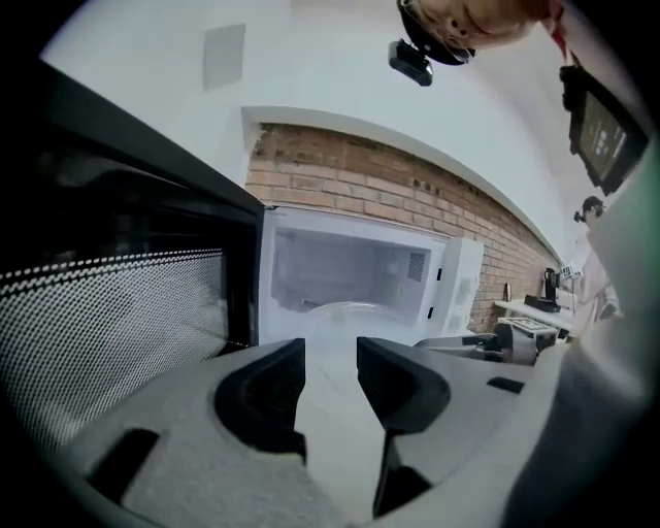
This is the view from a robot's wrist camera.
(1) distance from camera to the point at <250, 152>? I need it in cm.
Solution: Approx. 50.5 cm.
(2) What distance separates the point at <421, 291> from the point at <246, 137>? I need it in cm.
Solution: Approx. 74.6 cm.
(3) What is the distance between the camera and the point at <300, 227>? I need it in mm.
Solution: Approx. 222 mm.
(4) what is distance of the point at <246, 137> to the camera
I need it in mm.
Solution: Approx. 456 mm.
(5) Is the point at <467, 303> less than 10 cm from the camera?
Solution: No.
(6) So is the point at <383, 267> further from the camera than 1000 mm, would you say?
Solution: No.
